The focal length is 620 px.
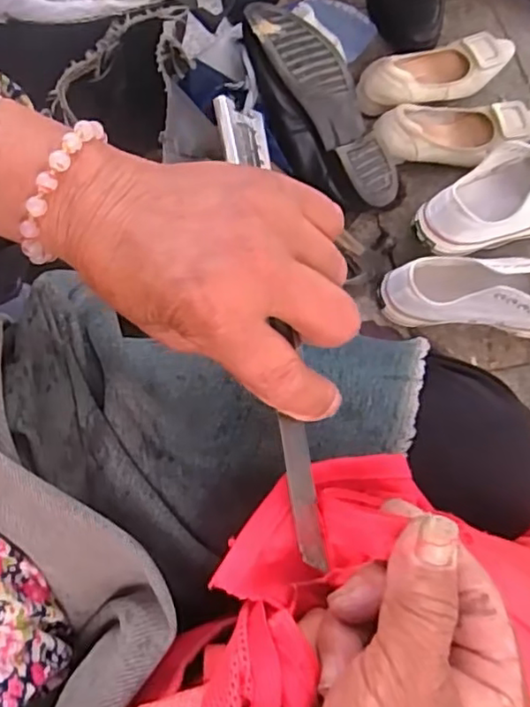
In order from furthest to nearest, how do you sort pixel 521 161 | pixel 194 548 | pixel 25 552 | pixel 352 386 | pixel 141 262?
pixel 521 161
pixel 352 386
pixel 194 548
pixel 25 552
pixel 141 262

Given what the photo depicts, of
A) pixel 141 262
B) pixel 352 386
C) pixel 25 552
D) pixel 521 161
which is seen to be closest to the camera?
pixel 141 262

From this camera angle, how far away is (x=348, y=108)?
71.4 centimetres

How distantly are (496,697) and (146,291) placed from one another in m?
0.17

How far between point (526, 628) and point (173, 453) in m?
0.16

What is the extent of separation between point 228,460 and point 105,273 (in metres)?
0.11

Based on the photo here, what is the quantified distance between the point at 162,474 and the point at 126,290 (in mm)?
106

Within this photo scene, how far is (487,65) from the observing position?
85.2cm

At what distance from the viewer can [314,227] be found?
0.24 m

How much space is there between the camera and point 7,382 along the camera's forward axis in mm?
280

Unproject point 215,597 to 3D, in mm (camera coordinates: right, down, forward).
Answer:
(-26, 120, 321)

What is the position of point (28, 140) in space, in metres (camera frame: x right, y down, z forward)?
(-0.093, -0.083, 0.225)

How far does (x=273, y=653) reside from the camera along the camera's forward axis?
9.18 inches

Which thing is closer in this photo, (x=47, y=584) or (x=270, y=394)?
(x=270, y=394)

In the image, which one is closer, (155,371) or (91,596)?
(91,596)

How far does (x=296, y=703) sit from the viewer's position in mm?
233

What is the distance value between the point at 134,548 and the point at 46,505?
0.04 meters

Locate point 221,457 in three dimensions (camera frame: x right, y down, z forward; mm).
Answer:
(-22, 48, 297)

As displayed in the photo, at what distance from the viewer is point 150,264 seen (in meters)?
0.22

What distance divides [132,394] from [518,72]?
0.86 meters

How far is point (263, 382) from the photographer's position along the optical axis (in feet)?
0.74

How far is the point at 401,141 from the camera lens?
2.592ft

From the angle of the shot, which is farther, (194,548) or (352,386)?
(352,386)
